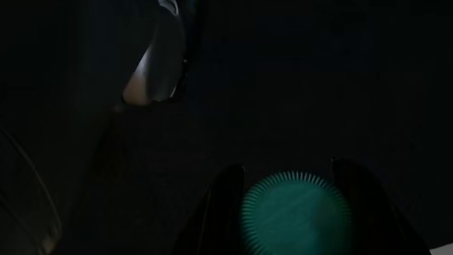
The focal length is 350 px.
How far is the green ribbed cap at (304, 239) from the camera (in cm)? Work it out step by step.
True size ~ 2.5 cm
Edge pixels: (241, 239), (350, 239)
Apparent size = 350 - 241 = 109 px
Distance = focal length * true size / apparent size = 350 * 2.5 / 109 = 8.0 cm
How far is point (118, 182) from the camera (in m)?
0.576
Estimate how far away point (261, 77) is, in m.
0.569
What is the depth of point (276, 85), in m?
0.576
